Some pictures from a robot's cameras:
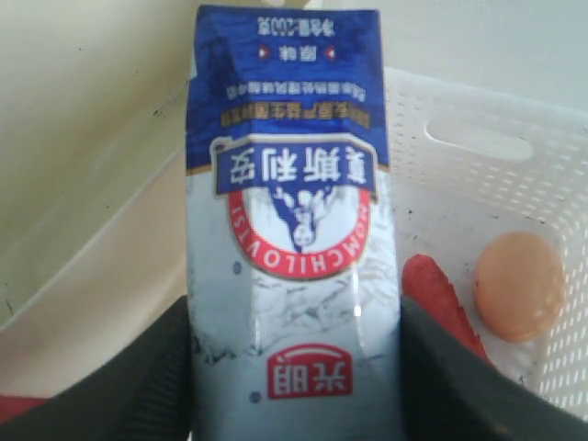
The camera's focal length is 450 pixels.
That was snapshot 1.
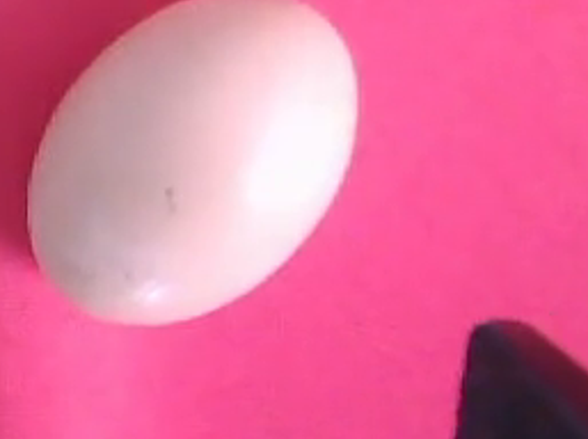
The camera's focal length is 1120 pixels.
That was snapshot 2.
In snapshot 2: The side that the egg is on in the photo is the left.
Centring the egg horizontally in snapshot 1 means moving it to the left.
